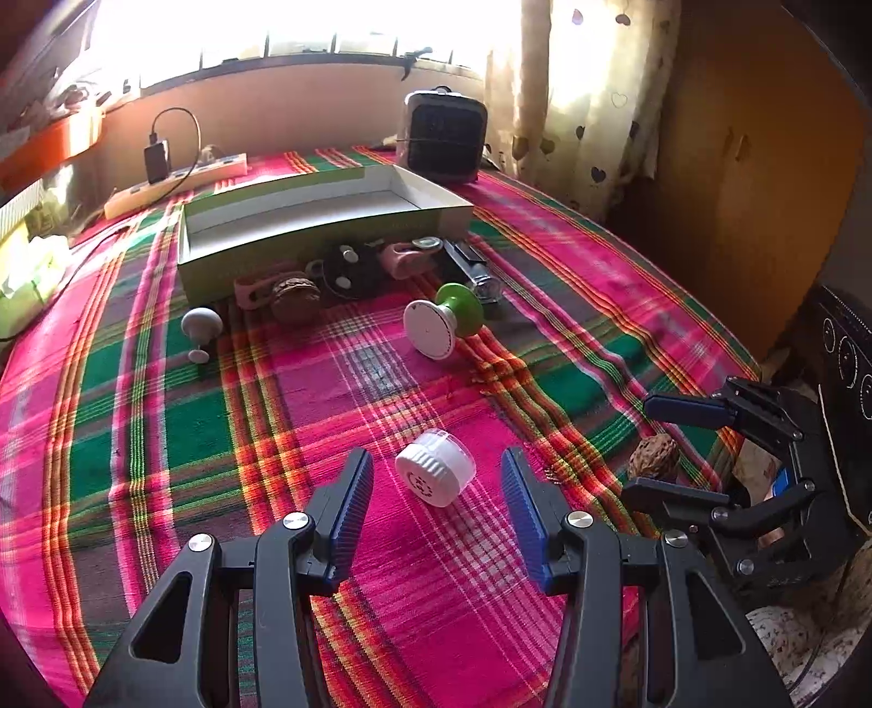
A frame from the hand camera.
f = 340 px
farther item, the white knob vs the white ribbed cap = white knob
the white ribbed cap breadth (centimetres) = 2.6
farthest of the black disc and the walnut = black disc
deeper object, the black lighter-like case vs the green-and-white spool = black lighter-like case
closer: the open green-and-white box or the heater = open green-and-white box
